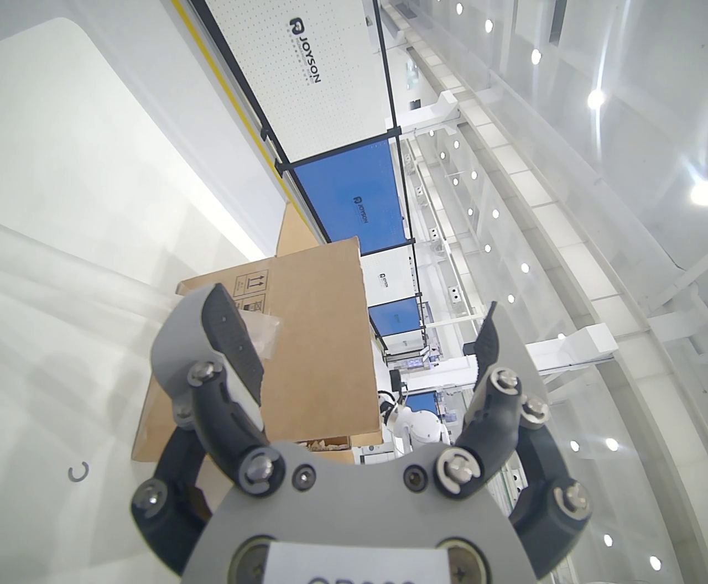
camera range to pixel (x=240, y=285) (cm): 34.8
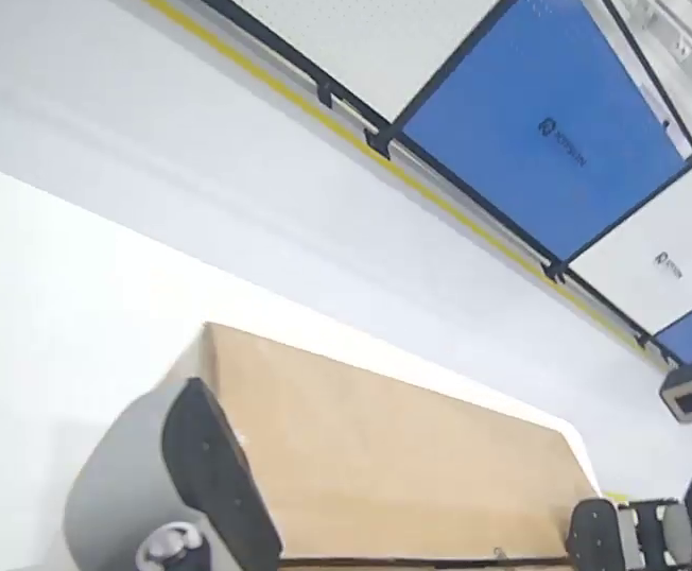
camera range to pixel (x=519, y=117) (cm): 248.3
